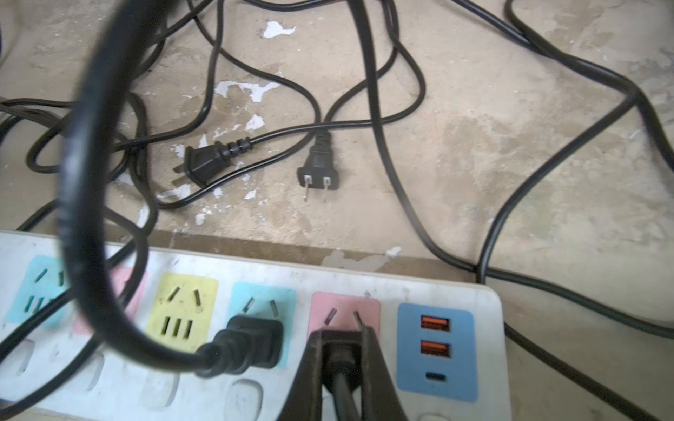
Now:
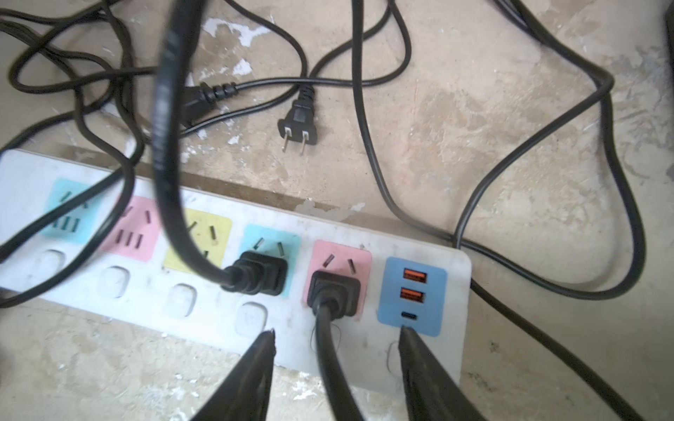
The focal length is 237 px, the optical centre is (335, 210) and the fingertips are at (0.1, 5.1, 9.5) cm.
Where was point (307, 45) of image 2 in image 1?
[318, 92]
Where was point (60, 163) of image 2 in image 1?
[39, 240]
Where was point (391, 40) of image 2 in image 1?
[402, 77]
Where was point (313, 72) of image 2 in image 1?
[327, 117]
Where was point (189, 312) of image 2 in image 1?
[170, 400]
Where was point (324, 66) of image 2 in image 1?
[337, 111]
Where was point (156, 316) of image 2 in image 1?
[132, 410]
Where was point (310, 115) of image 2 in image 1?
[329, 159]
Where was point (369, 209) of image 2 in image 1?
[407, 252]
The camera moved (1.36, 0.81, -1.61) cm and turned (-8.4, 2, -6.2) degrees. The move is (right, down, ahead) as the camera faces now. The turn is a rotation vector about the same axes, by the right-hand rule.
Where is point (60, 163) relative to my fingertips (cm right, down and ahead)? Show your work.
Match in image 1: (39, 240)
Lens distortion: small, but non-square pixels can throw off triangulation
Depth by eye: about 15.0 cm
Right of the camera: about -17.5 cm
Down from the camera: about -2.7 cm
From the fingertips = (right, down, depth) - fingertips = (-17.5, -2.7, 15.0) - (0.1, 5.1, 9.5) = (-17.6, -7.8, 5.5) cm
Between the fingers? no
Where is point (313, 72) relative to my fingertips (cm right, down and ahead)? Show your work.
Match in image 1: (327, 117)
Lens distortion: small
Without the rotation = (327, 117) rotated by (8.4, -2, 6.2) degrees = (331, 73)
Disparity in x = 331 - 313 = 18 px
Pixels from centre = 331 - 335 = -4 px
Depth = (focal length * move right - pixels from centre * move ahead) / disparity = (237 * 1.36 - (-4) * (-1.61)) / 18 = (322.32 - 6.44) / 18 = 315.88 / 18 = 17.5 cm
Right of the camera: about -1.6 cm
Down from the camera: about -9.5 cm
From the fingertips = (right, down, depth) - fingertips = (-1.6, -9.5, 17.5) - (0.1, 5.1, 9.5) = (-1.7, -14.6, 8.0) cm
Between the fingers? no
